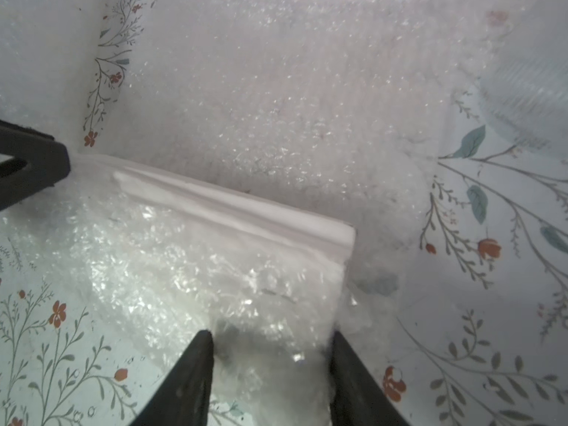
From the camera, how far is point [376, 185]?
17.9 centimetres or so.
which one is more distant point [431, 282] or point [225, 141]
My answer is point [225, 141].
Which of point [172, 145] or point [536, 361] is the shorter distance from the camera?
Closer: point [536, 361]
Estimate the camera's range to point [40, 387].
Its depth is about 18.8 centimetres.
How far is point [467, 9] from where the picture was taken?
Maybe 20.4 centimetres.
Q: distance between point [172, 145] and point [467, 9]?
Looks like 27.0 centimetres.
